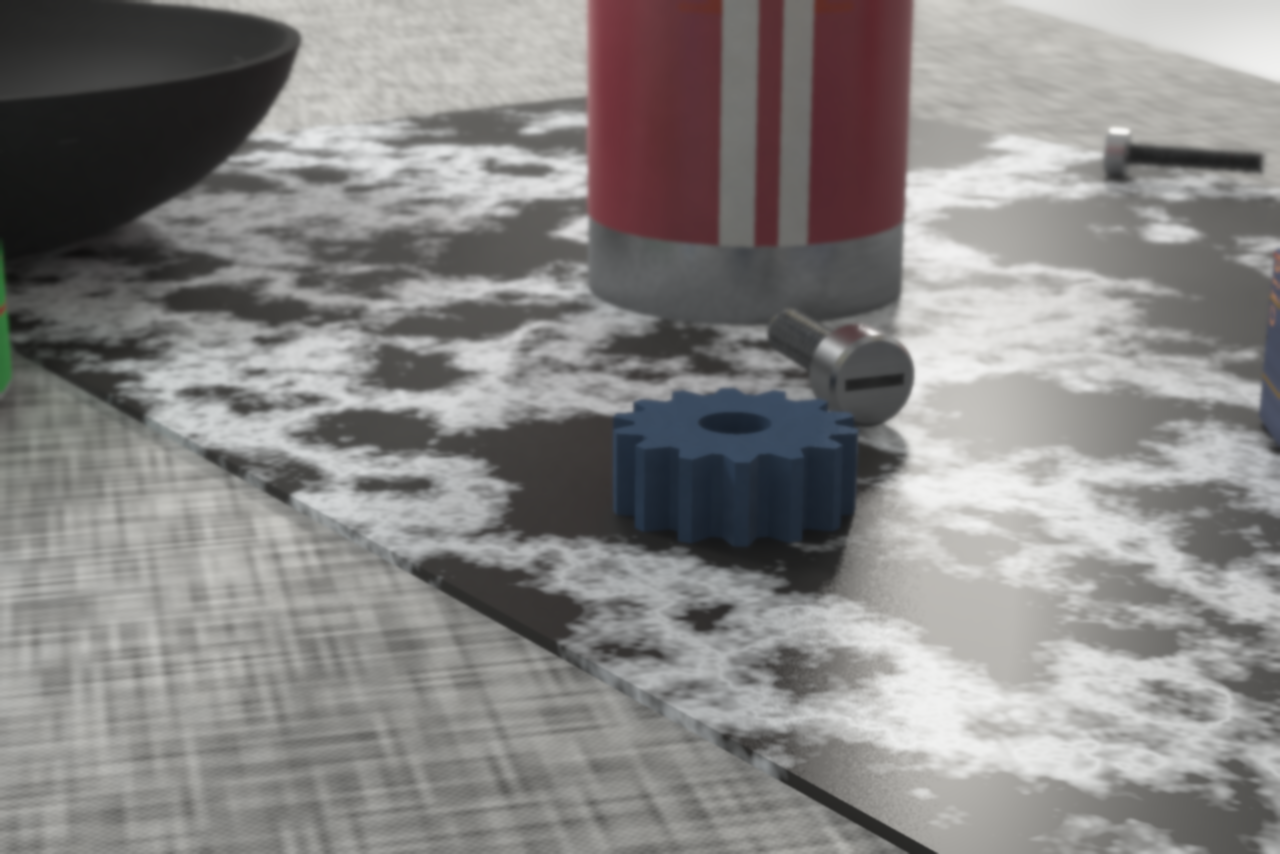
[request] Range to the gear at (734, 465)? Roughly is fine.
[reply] 0.30 meters
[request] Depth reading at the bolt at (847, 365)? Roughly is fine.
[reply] 0.34 meters
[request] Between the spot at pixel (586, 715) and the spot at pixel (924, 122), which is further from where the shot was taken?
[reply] The spot at pixel (924, 122)
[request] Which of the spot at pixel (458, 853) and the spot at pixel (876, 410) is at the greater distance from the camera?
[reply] The spot at pixel (876, 410)
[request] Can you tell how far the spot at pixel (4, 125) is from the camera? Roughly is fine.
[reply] 0.40 meters
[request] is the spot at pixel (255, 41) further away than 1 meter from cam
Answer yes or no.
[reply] No
